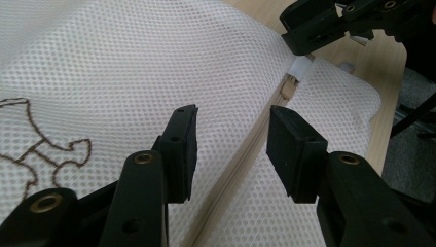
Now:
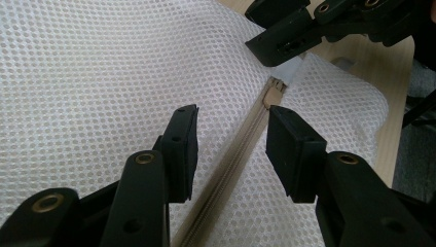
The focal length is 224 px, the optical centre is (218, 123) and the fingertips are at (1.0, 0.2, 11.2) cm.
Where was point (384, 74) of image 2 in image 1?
[379, 77]
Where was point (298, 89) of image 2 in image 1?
[308, 84]
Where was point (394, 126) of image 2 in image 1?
[386, 119]
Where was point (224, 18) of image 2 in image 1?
[251, 26]
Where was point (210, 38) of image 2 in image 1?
[239, 42]
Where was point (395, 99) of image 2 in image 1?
[388, 97]
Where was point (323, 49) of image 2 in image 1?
[328, 55]
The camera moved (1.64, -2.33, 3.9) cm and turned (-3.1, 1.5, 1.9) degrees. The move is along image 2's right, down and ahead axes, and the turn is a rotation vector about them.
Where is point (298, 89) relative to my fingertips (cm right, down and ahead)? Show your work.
In image 1: (308, 84)
Lens distortion: small
With the camera's turn undone = (308, 84) rotated by (3.1, -1.5, -1.9) degrees = (301, 69)
Parallax in y = 69 − 89 = -20 px
Pixels from centre = 69 − 123 = -54 px
Depth = (focal length × move down − pixels from centre × move ahead) / parallax = (224 × (-2.33) − (-54) × 3.9) / (-20) = (-521.92 − (-210.6)) / (-20) = -311.32 / (-20) = 15.6 cm
Right of the camera = (x − centre x) × depth / focal length = (298 − 218) × 15.6 / 224 = 5.6 cm
Down from the camera = (y − centre y) × depth / focal length = (89 − 123) × 15.6 / 224 = -2.4 cm
Offset = (right, down, depth) − fingertips = (5.6, -2.4, 15.6) − (1.0, 0.2, 11.2) = (4.6, -2.6, 4.4) cm
Between the fingers? no
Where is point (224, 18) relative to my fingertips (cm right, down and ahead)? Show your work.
In image 1: (251, 26)
Lens distortion: small
With the camera's turn undone = (251, 26) rotated by (3.1, -1.5, -1.9) degrees = (242, 11)
Parallax in x = 242 − 224 = 18 px
Pixels from centre = 242 − 218 = 24 px
Depth = (focal length × move right − pixels from centre × move ahead) / parallax = (224 × 1.64 − 24 × 3.9) / 18 = (367.36 − 93.6) / 18 = 273.76 / 18 = 15.2 cm
Right of the camera = (x − centre x) × depth / focal length = (224 − 218) × 15.2 / 224 = 0.4 cm
Down from the camera = (y − centre y) × depth / focal length = (18 − 123) × 15.2 / 224 = -7.1 cm
Offset = (right, down, depth) − fingertips = (0.4, -7.1, 15.2) − (1.0, 0.2, 11.2) = (-0.6, -7.3, 4.0) cm
Between the fingers? no
